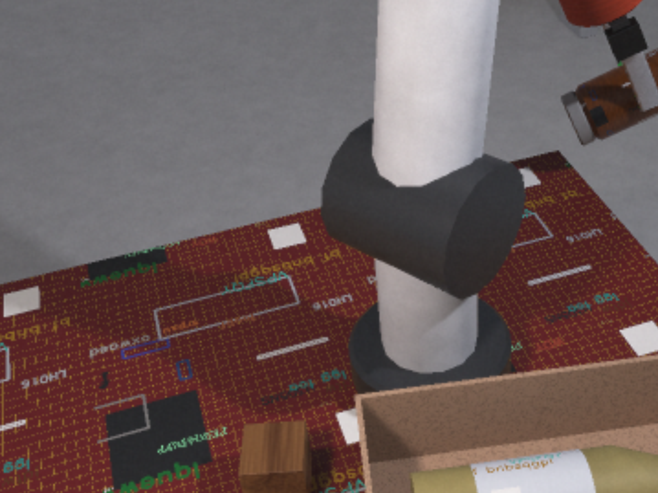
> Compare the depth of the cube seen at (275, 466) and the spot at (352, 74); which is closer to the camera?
The cube seen at (275, 466)
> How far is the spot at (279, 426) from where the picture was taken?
67.9 cm
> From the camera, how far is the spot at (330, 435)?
72.4 cm
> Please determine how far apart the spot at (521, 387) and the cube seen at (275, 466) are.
18.0 cm
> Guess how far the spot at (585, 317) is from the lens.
79.2 cm
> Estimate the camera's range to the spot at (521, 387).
65.7 cm
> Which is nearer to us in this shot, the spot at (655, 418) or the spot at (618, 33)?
The spot at (655, 418)
